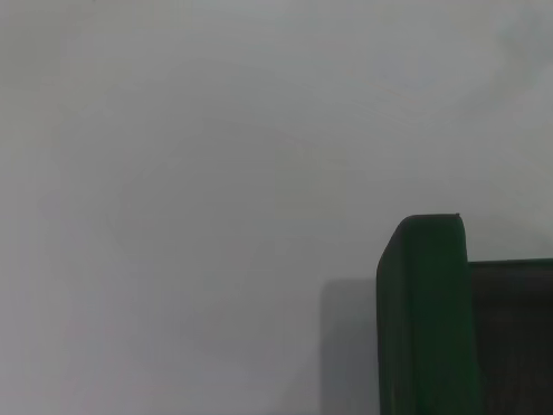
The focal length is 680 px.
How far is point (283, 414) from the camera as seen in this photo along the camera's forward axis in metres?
0.253

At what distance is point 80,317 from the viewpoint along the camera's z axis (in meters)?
0.280

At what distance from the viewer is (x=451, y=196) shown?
0.267m

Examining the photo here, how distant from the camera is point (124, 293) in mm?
280

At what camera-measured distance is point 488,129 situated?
273mm

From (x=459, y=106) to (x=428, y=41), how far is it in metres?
0.033

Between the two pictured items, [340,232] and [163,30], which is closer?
[340,232]

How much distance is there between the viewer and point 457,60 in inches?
11.22

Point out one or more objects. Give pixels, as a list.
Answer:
- case (427, 323)

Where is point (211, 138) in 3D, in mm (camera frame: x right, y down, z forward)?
(-28, -30, 295)

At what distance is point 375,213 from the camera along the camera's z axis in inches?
10.66

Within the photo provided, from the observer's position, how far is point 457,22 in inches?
11.44

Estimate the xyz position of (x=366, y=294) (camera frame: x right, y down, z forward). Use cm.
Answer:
(3.5, 3.3, 26.1)

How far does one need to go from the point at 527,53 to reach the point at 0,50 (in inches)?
9.55

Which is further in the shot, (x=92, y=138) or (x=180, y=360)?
(x=92, y=138)

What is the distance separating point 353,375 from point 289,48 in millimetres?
143

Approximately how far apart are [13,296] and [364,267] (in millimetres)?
148
